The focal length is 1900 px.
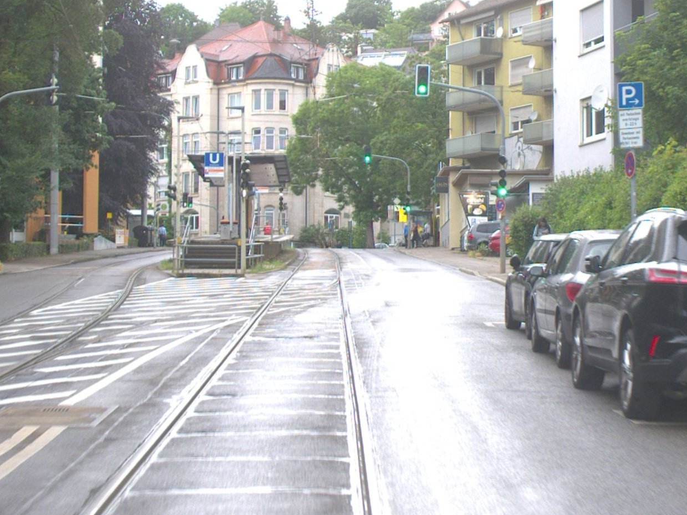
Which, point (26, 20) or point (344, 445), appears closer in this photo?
point (344, 445)

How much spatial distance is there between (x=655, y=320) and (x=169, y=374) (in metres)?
6.20

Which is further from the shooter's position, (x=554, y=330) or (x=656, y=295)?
(x=554, y=330)

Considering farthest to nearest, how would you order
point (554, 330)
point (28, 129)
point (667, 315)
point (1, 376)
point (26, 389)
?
point (28, 129)
point (554, 330)
point (1, 376)
point (26, 389)
point (667, 315)

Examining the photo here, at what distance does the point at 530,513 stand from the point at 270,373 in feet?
30.5

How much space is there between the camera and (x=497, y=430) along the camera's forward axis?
14.3 metres

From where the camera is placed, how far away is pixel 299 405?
630 inches

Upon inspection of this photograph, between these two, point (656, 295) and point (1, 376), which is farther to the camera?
point (1, 376)

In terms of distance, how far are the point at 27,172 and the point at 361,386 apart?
5575cm

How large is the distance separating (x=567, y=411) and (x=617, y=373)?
1.94m

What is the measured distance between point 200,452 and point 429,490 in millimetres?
2147

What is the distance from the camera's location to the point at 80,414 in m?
15.2

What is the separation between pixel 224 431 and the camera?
46.1 ft

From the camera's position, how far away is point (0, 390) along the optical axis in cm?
1763

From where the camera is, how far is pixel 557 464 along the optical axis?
12357mm

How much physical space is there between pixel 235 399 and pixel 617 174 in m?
32.9

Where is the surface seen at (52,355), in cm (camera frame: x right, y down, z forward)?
(-334, 112, 2189)

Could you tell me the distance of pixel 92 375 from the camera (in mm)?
19044

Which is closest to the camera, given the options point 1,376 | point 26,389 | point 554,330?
point 26,389

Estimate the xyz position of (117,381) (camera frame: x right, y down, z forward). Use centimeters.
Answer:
(-216, 118, 1825)

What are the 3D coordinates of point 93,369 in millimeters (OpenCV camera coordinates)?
(-2629, 1172, 19999)

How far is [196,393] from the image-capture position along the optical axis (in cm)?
1727

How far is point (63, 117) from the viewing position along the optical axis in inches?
2935
